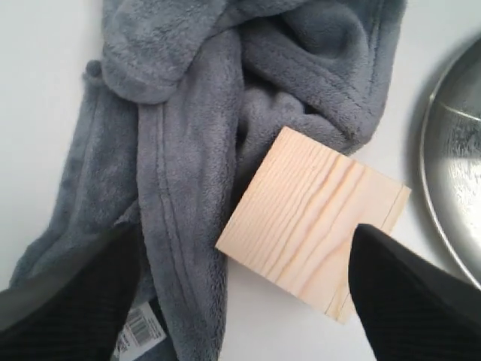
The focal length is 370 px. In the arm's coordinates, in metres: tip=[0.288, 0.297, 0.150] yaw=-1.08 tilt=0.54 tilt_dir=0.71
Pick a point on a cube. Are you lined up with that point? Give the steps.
Cube: at (316, 226)
Going straight down, the gripper lands at: (260, 252)
Offset right in the picture ~ 0.032 m
Offset up in the picture ~ 0.015 m
Picture right, in the arm's axes = (cos(yaw), sin(yaw)) = (cos(-1.08), sin(-1.08)) = (0.471, -0.882)
Picture up, in the arm's axes = (-sin(yaw), cos(yaw)) = (0.882, 0.471)
Move = offset right * picture right + offset up * picture up = 0.032 * (0.471, -0.882) + 0.015 * (0.882, 0.471) = (0.028, -0.021) m
Goal = tip + move = (0.288, 0.297) + (0.028, -0.021) = (0.316, 0.276) m
Distance to move = sqrt(0.028**2 + (-0.021)**2) = 0.035 m
Lined up (within 0.02 m)? 0.035 >= 0.02, so no
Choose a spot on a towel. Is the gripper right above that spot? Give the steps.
Towel: at (188, 150)
Going straight down, the gripper lands at: (260, 252)
Offset right in the picture ~ -0.051 m
Offset up in the picture ~ 0.065 m
Picture right, in the arm's axes = (cos(yaw), sin(yaw)) = (cos(-1.08), sin(-1.08)) = (0.471, -0.882)
Picture up, in the arm's axes = (-sin(yaw), cos(yaw)) = (0.882, 0.471)
Move = offset right * picture right + offset up * picture up = -0.051 * (0.471, -0.882) + 0.065 * (0.882, 0.471) = (0.033, 0.076) m
Goal = tip + move = (0.288, 0.297) + (0.033, 0.076) = (0.321, 0.373) m
Distance to move = sqrt(0.033**2 + 0.076**2) = 0.083 m
Lined up (within 0.02 m)? 0.083 >= 0.02, so no
